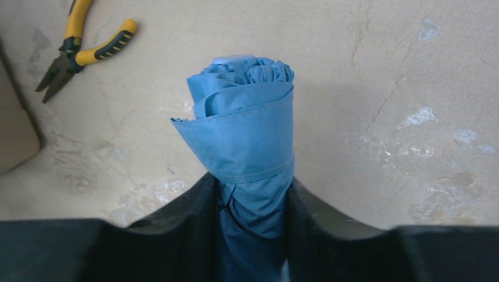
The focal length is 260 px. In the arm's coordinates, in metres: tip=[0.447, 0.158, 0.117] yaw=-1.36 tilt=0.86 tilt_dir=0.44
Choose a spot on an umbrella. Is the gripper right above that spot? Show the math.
Umbrella: pixel (238, 135)
Spot straight below the gripper: (251, 189)
Error right in the image ~ 0.005 m (measured parallel to the ground, though from here the point appears left of the landing spot)
Error up in the image ~ 0.030 m
Image right, in the arm's axes = (cos(yaw), sin(yaw)) = (cos(-1.36), sin(-1.36)) = (0.209, -0.978)
Image up, in the arm's axes = (-sin(yaw), cos(yaw)) = (0.978, 0.209)
Move = error right * image right + error up * image up = 0.005 * (0.209, -0.978) + 0.030 * (0.978, 0.209) = (0.030, 0.001) m
New position = tip + move = (0.447, 0.158) + (0.030, 0.001) = (0.477, 0.159) m
Distance to move = sqrt(0.030**2 + 0.001**2) = 0.030 m
Lined up (within 0.02 m)? 0.030 >= 0.02, so no
